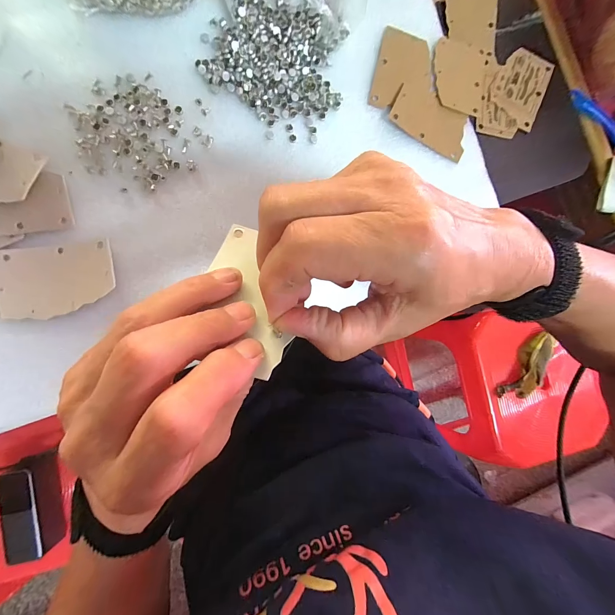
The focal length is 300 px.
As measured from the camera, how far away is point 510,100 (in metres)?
0.307

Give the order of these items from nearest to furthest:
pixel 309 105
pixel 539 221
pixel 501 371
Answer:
pixel 539 221 → pixel 309 105 → pixel 501 371

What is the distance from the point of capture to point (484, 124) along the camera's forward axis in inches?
11.94

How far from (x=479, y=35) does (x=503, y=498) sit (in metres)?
1.324

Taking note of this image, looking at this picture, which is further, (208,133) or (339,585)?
(208,133)

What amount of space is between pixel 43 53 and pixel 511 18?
0.440m

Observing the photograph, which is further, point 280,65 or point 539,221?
point 280,65

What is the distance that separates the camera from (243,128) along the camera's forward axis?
0.261 m

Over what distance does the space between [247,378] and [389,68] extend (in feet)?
1.032

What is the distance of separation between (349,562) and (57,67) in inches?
16.10

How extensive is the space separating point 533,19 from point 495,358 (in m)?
0.509

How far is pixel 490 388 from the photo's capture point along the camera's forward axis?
594 millimetres

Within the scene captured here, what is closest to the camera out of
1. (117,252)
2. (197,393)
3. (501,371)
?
(197,393)

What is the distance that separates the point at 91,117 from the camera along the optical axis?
0.797ft

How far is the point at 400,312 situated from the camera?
12.8 cm

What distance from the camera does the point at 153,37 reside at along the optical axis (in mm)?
253

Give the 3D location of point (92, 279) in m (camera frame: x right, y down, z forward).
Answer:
(-0.170, -0.022, 0.236)

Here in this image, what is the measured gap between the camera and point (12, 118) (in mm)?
235

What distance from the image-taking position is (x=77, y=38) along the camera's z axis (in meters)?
0.247

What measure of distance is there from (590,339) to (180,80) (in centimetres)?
37.6

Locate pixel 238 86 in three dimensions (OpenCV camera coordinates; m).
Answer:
(-0.060, -0.191, 0.260)

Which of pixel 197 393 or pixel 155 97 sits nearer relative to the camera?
pixel 197 393

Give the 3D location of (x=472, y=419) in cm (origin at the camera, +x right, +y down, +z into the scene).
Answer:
(34.7, 23.6, 63.4)
